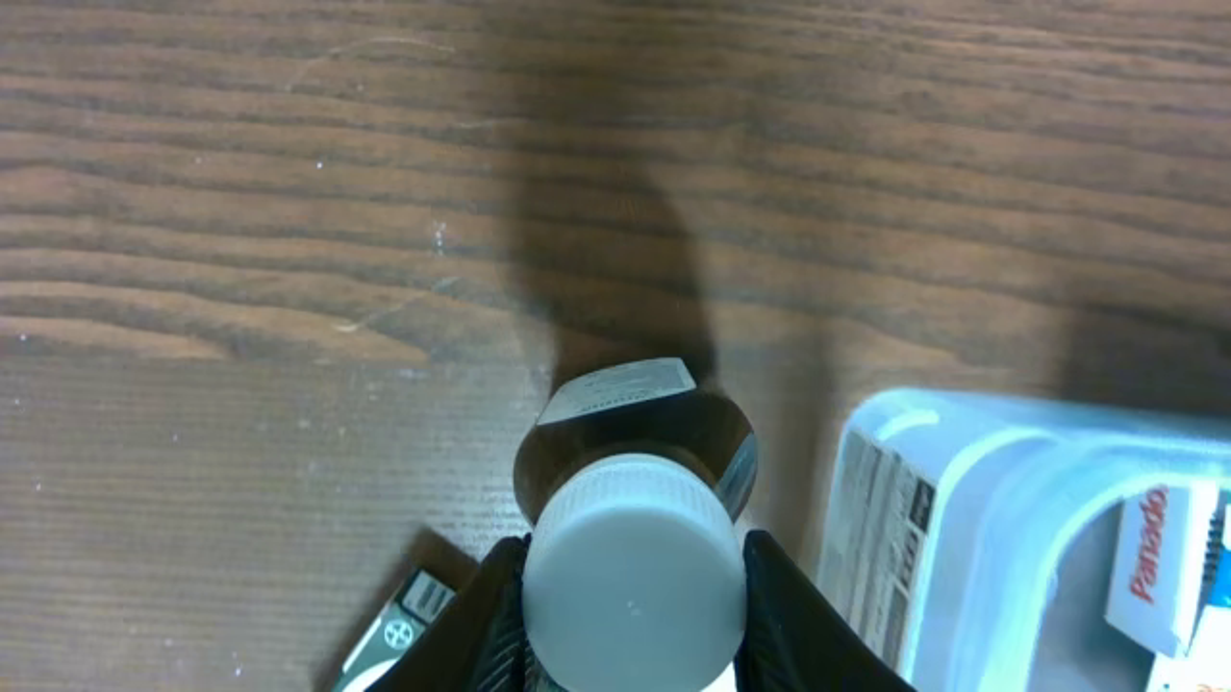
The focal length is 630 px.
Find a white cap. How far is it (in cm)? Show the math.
Pixel: (635, 596)
Endpoints: (526, 572), (743, 572)
Size in pixels = 743 - 526 = 217 px
Physical size ≈ 2.8 cm
Distance from the camera = focal length × physical size / size in pixels = 630 × 2.8 / 217 = 8.1 cm
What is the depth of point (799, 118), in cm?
18.1
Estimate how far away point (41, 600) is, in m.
0.194
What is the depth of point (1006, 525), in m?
0.103
